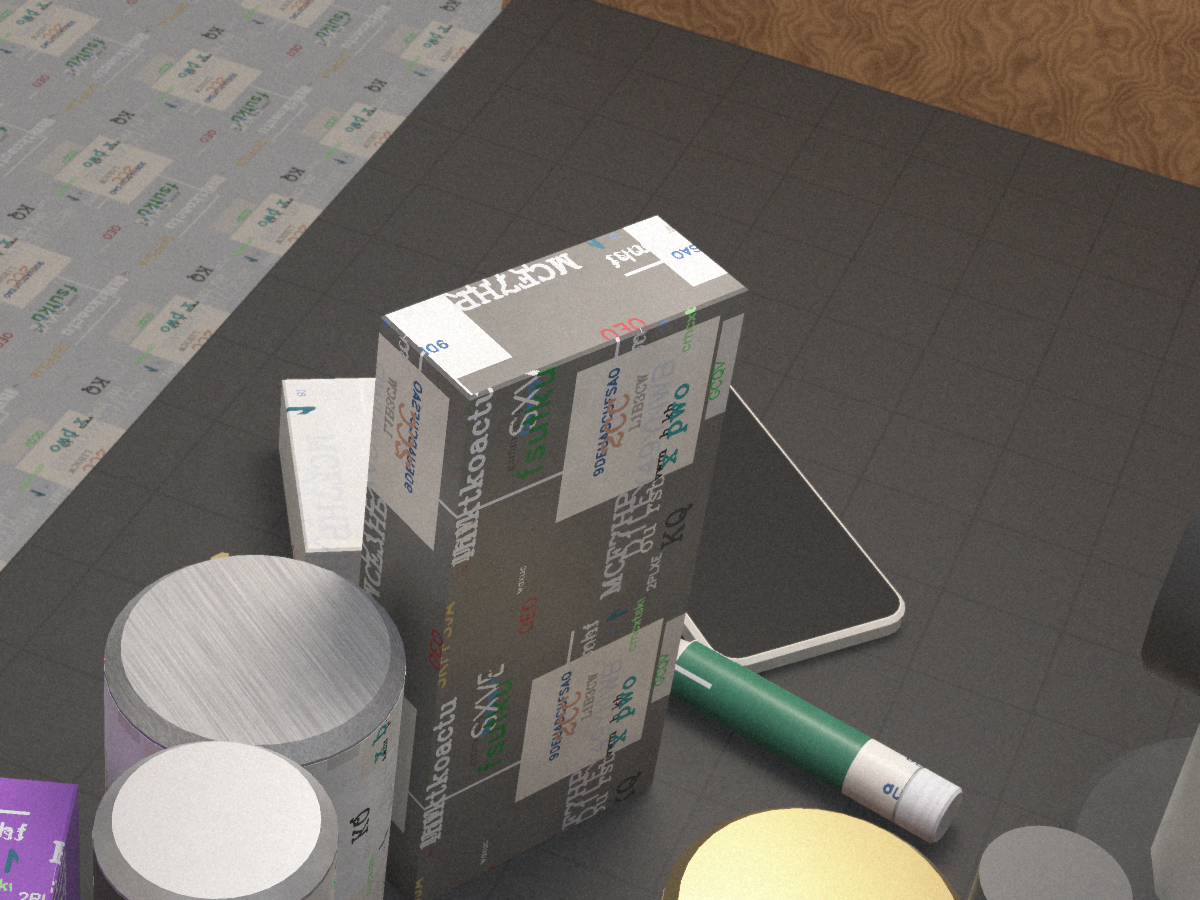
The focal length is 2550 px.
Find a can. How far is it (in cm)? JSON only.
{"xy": [267, 686], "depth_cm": 61.8}
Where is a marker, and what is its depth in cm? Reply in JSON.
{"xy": [815, 741], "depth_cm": 75.6}
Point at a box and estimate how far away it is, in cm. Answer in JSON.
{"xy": [541, 535], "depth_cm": 64.3}
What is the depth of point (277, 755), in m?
0.57
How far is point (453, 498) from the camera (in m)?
0.61
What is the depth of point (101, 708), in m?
0.75
